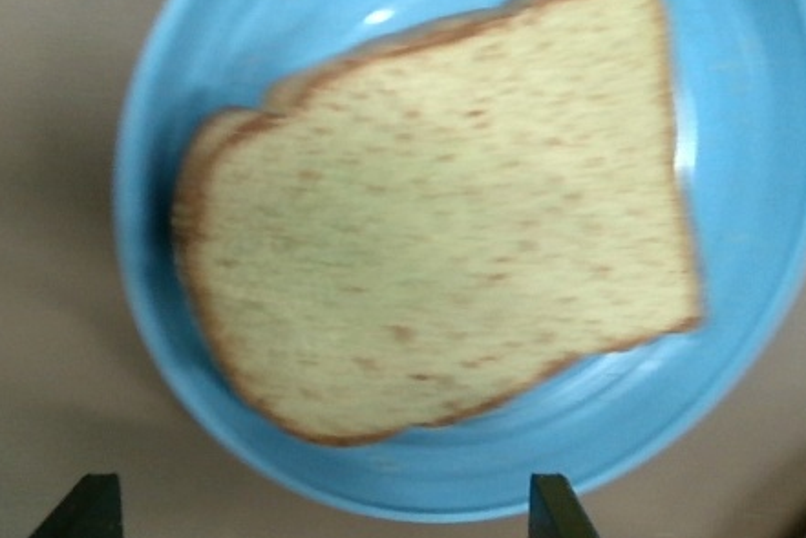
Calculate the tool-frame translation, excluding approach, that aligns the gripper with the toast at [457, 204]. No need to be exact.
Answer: Go 3 cm to the right and 6 cm up.
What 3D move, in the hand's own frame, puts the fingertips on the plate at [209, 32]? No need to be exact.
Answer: Using the gripper's own axes, the move from the fingertips to the plate at [209, 32] is 3 cm to the left, 11 cm up and 2 cm forward.
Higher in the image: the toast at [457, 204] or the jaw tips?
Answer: In the image, the toast at [457, 204] appears higher than the jaw tips.
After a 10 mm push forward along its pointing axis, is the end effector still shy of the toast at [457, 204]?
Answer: yes
